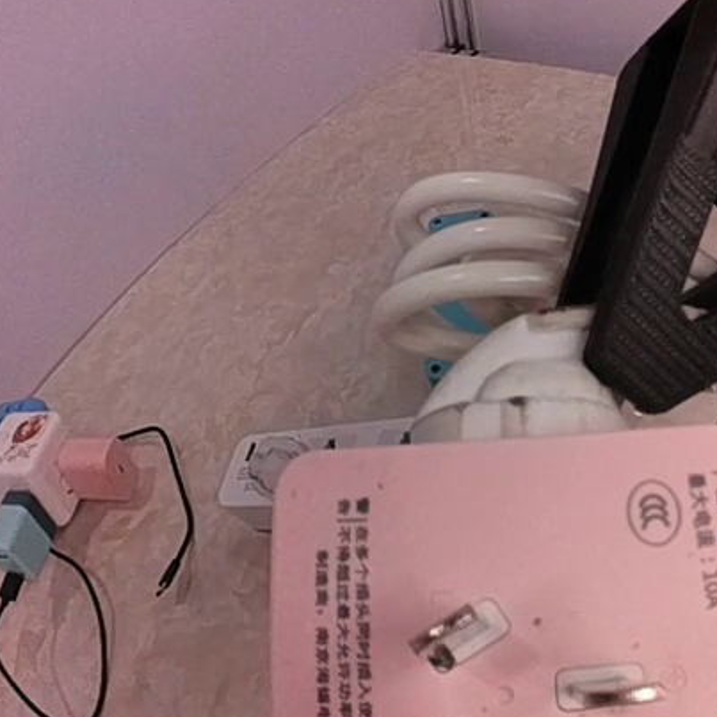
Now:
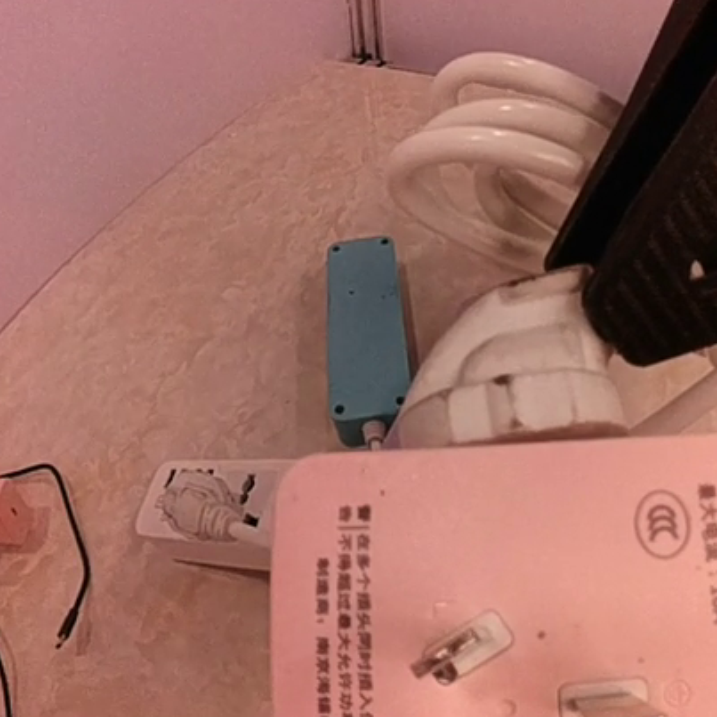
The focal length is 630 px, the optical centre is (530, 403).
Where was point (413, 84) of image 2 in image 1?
[508, 70]
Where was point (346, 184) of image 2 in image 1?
[445, 165]
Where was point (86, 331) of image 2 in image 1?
[194, 306]
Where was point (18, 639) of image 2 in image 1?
[118, 590]
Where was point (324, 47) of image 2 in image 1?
[418, 38]
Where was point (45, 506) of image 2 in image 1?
[151, 466]
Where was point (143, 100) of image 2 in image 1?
[244, 90]
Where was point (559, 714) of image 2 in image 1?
moved
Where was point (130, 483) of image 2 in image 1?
[236, 443]
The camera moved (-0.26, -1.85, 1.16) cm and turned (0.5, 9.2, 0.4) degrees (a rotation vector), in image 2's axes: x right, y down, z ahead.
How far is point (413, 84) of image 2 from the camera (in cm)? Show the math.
Same point in image 1: (508, 70)
Lens distortion: too large to triangulate
Depth ≈ 65.4 cm
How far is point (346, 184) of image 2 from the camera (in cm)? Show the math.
Same point in image 1: (445, 165)
Lens distortion: too large to triangulate
Depth ≈ 53.1 cm
